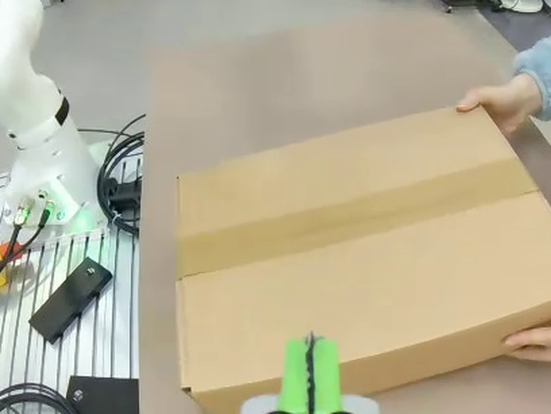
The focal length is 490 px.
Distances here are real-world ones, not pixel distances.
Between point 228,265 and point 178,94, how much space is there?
18.05 inches

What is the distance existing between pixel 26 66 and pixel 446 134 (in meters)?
0.576

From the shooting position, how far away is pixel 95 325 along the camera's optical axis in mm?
693

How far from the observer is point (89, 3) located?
3.313m

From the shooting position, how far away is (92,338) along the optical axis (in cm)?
67.8

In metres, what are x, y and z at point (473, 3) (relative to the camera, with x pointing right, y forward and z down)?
(1.260, 2.736, -1.322)

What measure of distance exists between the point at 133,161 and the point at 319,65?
38.6 cm

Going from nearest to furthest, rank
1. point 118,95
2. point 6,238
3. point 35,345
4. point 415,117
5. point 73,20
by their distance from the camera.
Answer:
point 415,117 → point 35,345 → point 6,238 → point 118,95 → point 73,20

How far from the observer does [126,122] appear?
7.283 ft

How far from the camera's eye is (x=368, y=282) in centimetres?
40.5

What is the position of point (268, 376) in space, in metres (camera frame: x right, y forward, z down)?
(-0.006, 0.358, 0.131)

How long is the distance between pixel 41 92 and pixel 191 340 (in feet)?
1.657

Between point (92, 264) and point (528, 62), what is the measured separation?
2.365 feet

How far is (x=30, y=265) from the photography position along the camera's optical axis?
780 mm

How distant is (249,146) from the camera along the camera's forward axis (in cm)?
68.9

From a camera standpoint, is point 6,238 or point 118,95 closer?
point 6,238

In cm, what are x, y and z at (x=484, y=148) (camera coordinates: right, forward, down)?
(22.7, 49.1, -6.6)

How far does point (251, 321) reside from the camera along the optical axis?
0.393 metres

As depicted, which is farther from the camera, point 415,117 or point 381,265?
point 415,117

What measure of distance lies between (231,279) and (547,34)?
286.9cm

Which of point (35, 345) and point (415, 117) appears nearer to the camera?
point (415, 117)

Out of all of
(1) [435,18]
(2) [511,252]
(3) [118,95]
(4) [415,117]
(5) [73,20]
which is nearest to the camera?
(2) [511,252]

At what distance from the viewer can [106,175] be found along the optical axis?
2.763 feet
